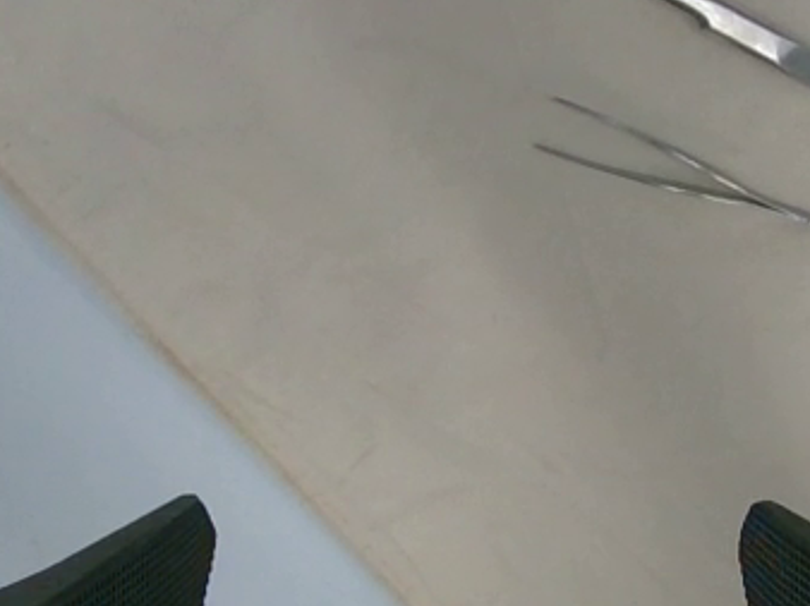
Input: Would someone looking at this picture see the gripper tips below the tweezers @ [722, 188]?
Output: Yes.
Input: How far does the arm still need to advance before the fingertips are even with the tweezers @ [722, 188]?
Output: About 0.174 m.
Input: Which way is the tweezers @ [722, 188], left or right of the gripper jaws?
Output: Pretty sure it's right.
